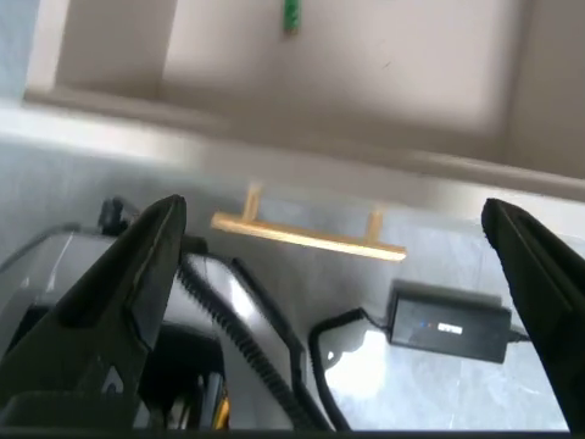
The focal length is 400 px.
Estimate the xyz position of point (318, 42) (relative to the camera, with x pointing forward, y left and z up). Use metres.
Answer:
(0.375, -0.025, 0.167)

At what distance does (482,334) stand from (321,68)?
0.58 meters

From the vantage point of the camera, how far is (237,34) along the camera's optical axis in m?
0.38

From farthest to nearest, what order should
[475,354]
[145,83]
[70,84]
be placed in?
[475,354]
[145,83]
[70,84]

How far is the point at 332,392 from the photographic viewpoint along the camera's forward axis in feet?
2.54

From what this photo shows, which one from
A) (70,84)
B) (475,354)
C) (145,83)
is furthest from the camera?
(475,354)

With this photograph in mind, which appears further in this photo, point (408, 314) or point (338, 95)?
point (408, 314)

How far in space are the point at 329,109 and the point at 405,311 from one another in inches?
18.76

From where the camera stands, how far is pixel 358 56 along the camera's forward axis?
37.2 centimetres

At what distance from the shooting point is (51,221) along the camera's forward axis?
82.6 cm

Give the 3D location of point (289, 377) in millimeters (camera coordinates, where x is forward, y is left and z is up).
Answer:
(533, 4, -211)

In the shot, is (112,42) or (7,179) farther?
(7,179)

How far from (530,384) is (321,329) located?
0.41 metres

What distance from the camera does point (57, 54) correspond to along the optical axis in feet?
0.83

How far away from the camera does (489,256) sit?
2.424ft

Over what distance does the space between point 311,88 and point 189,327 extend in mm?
341

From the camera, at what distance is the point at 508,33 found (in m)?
0.36

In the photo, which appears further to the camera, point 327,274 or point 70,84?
point 327,274

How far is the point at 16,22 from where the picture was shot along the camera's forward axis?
79.8 centimetres

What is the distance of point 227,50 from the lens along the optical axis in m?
0.38

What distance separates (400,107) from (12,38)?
32.36 inches

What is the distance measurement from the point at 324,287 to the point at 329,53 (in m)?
0.49

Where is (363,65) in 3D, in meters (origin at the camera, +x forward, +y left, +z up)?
(0.371, -0.067, 0.144)
